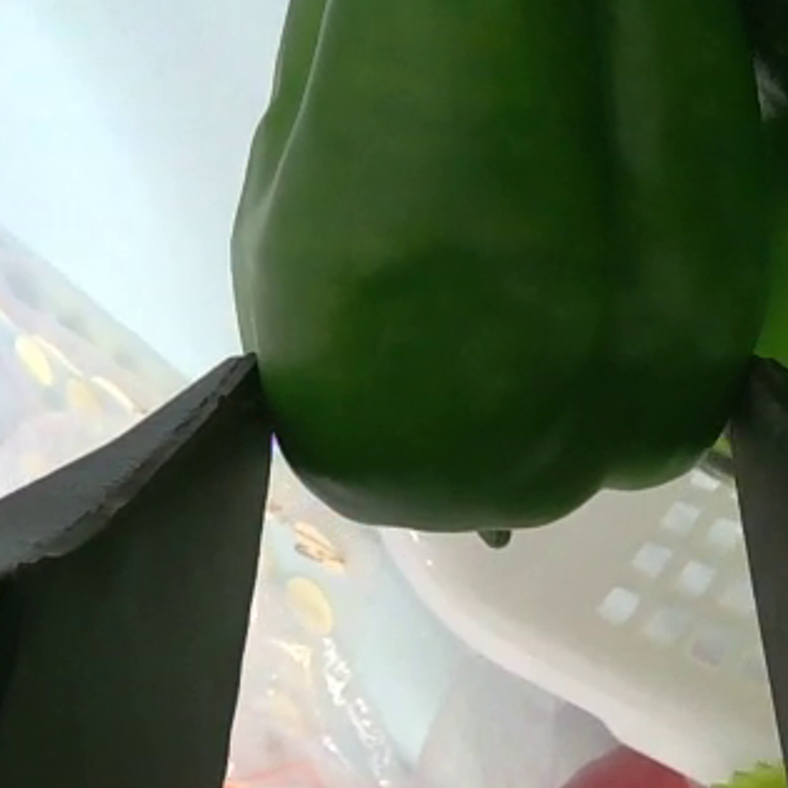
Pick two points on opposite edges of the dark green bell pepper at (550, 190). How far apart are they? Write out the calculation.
Real size ~ 6.5 cm
Edges: (251, 152), (765, 218)
Size in the image = sqrt((765 - 251)**2 + (218 - 152)**2) = 518 px
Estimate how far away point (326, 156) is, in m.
0.108
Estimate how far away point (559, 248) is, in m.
0.106
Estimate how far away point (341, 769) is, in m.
0.398
